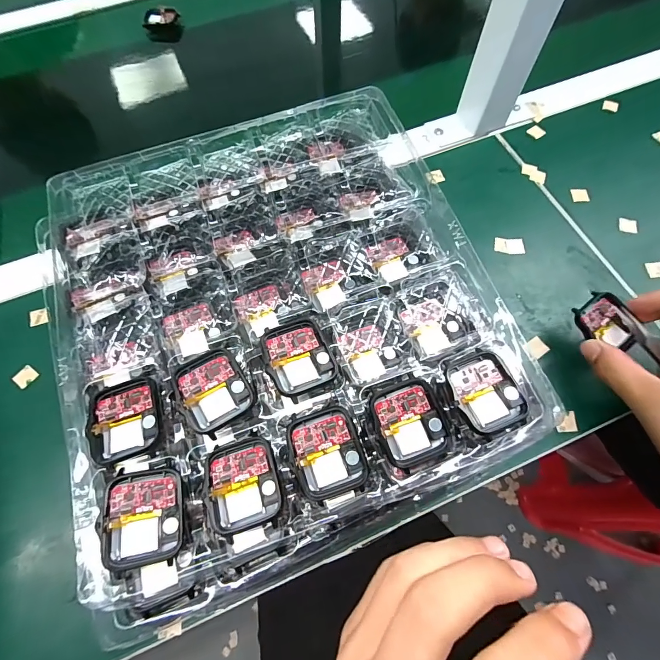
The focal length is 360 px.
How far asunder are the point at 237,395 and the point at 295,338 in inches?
1.83

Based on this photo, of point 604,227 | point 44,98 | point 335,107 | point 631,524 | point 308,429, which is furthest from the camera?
point 44,98

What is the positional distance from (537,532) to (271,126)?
41.35 inches

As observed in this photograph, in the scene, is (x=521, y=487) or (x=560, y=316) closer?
(x=560, y=316)

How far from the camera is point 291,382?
0.673ft

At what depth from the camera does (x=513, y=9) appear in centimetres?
29.2

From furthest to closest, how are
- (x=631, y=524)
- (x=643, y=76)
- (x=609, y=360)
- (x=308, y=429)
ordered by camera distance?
(x=631, y=524), (x=643, y=76), (x=609, y=360), (x=308, y=429)

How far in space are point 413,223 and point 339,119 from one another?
11.5cm

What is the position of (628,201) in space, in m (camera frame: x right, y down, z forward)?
(0.296, -0.127, 0.355)

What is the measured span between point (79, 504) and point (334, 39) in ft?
2.631

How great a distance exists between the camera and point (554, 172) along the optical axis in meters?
0.373

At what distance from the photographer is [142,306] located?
0.228 meters

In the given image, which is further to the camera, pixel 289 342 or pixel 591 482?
pixel 591 482

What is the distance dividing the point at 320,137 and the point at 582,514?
0.930 metres

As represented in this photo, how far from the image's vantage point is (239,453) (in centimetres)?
19.7

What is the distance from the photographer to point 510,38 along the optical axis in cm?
30.5

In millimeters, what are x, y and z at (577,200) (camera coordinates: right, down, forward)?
(247, -129, 357)

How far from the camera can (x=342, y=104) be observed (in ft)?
0.950

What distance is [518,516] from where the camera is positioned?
0.892 metres

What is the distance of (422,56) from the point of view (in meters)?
1.121

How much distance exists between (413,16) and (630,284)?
115.0cm

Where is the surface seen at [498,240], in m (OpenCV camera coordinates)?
(0.160, -0.085, 0.340)

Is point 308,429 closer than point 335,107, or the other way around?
point 308,429
